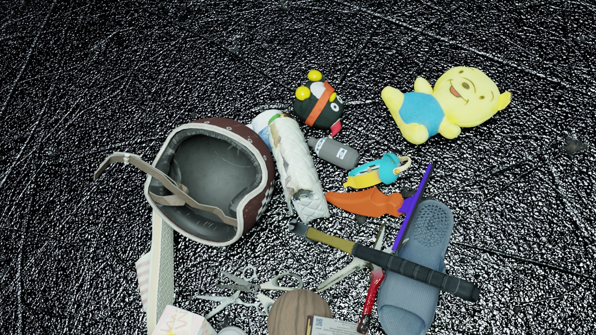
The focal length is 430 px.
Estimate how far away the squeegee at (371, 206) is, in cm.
80.7
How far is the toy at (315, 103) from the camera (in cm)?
89.7
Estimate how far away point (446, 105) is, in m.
0.809
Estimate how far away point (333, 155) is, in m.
0.854
